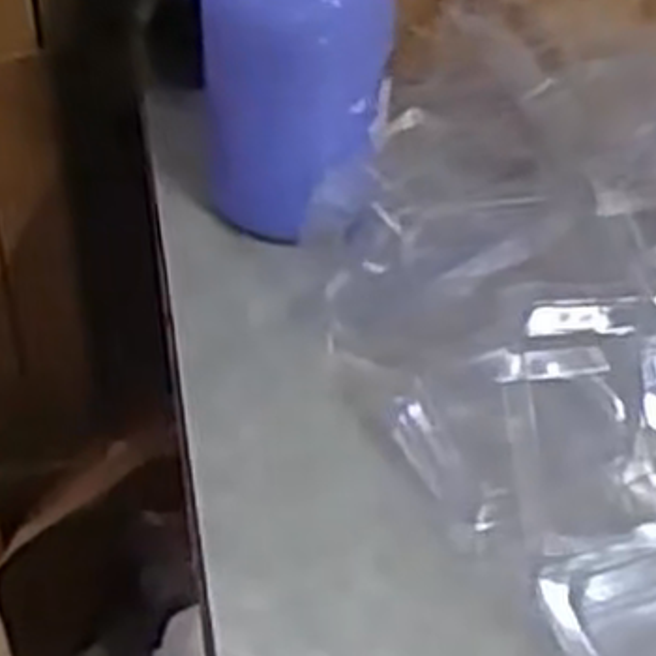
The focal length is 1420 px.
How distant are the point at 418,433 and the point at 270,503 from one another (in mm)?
59

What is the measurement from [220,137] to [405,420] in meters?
0.149

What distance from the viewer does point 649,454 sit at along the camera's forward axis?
52.2 cm

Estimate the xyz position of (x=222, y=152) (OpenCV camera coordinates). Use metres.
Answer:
(-0.044, -0.073, 0.591)

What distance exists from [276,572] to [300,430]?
0.061 m

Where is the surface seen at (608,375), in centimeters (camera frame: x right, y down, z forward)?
(10.5, 1.8, 52.6)

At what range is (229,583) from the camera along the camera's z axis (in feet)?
1.604

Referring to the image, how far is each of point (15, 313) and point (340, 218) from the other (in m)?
0.314

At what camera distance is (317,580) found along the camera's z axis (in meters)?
0.485

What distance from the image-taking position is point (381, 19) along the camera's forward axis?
0.545 meters

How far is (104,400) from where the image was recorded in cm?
88.0

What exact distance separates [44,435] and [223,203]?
0.344 m

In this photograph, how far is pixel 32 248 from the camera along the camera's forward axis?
2.627ft

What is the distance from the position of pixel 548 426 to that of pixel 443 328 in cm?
5.6

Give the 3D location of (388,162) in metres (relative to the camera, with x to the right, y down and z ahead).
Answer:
(0.026, -0.071, 0.606)

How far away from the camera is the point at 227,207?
0.604 meters

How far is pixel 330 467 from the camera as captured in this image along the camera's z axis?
51.8 centimetres

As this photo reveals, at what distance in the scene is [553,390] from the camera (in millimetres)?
530

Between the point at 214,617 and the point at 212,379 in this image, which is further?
the point at 212,379
